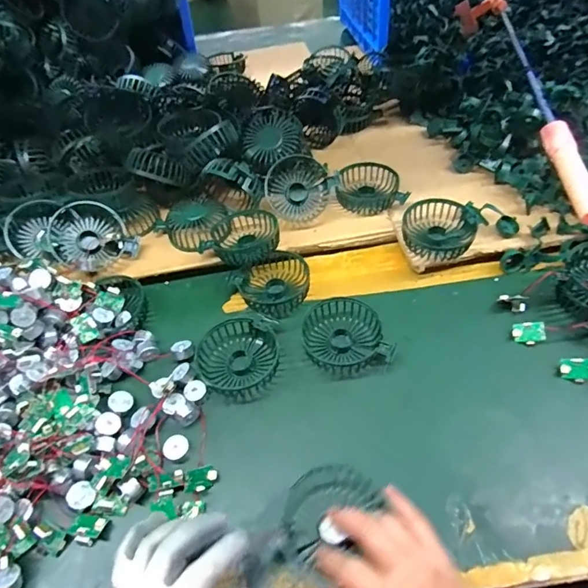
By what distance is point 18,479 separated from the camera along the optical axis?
383 mm

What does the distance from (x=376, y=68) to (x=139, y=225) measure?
510 mm

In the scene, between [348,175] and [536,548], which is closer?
[536,548]

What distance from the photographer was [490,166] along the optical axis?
64.3 cm

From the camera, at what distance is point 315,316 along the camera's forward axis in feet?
1.625

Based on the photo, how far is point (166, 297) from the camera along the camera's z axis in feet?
1.798

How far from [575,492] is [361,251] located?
345 mm

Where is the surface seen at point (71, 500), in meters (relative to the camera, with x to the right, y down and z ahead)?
(-0.199, 0.185, 0.386)

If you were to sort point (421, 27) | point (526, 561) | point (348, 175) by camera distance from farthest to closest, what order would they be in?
1. point (421, 27)
2. point (348, 175)
3. point (526, 561)

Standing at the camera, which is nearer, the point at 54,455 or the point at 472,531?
the point at 472,531

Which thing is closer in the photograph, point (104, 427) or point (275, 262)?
point (104, 427)

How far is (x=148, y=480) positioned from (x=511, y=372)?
1.240 ft

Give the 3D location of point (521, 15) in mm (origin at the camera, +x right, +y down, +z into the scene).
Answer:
(476, -583, 889)

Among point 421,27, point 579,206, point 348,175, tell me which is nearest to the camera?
point 579,206

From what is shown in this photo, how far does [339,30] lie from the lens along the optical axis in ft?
3.912

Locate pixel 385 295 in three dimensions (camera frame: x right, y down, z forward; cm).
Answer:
(11.3, 0.2, 52.6)

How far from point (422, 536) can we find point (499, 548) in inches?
3.45

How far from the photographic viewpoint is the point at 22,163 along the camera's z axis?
64.1 centimetres

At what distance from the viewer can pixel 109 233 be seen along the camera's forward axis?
58.1 cm

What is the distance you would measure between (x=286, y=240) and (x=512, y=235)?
291 mm

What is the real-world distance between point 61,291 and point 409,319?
411 millimetres

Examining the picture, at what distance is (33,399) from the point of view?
43.7 centimetres

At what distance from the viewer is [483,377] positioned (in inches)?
17.90
